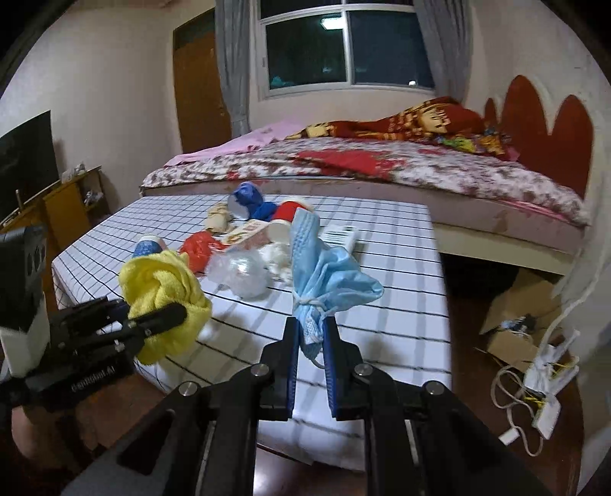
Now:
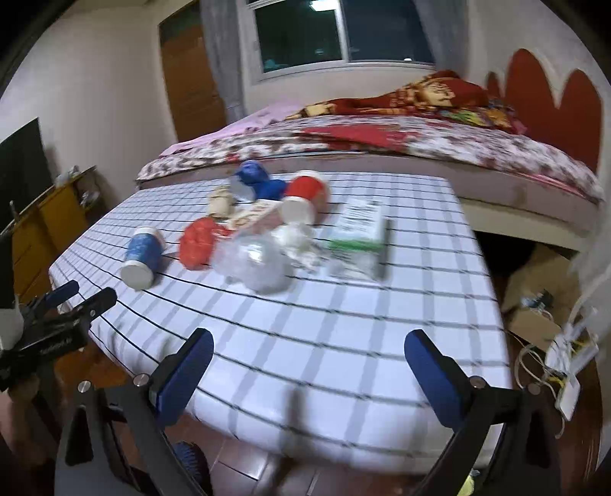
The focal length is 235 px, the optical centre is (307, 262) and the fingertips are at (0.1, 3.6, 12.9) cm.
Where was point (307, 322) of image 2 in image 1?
[277, 324]
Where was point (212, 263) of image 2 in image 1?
[206, 272]
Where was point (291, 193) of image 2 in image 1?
[278, 216]
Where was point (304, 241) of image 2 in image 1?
[283, 259]
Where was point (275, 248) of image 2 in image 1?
[260, 264]
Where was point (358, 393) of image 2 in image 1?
[312, 382]
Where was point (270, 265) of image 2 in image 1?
[254, 277]
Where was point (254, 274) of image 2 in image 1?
[241, 284]
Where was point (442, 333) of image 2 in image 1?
[390, 341]
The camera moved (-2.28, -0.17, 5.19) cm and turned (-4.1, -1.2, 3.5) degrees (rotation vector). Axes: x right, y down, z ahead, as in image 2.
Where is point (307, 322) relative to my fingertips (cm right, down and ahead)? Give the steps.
Same point in image 1: (277, 324)
Lens distortion: too large to triangulate
Depth by eye: about 21.1 cm
Right of the camera = (x - centre x) * depth / focal length = (307 - 307) * 21.1 / 235 = 0.0 cm
Down from the camera = (y - centre y) * depth / focal length = (322 - 262) * 21.1 / 235 = 5.4 cm
From the fingertips = (right, down, depth) - fingertips = (0.0, 5.4, 21.1) - (0.1, 3.6, 12.9) = (-0.1, 1.8, 8.2) cm
Would the fingertips close on that exact spot? no
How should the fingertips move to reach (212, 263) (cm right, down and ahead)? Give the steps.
Same point in image 1: (206, 272)
Lens distortion: small
With the camera's turn undone = (206, 272) rotated by (4.1, 1.2, -3.5) degrees = (212, 261)
Parallax in y = 261 - 263 = -2 px, too small to triangulate
Depth by eye: about 26.3 cm
Right of the camera: about -11.3 cm
Down from the camera: about 0.1 cm
From the fingertips = (right, down, depth) - fingertips = (-11.3, 0.1, 26.3) - (0.1, 3.6, 12.9) = (-11.4, -3.5, 13.4) cm
Would the fingertips close on that exact spot? no
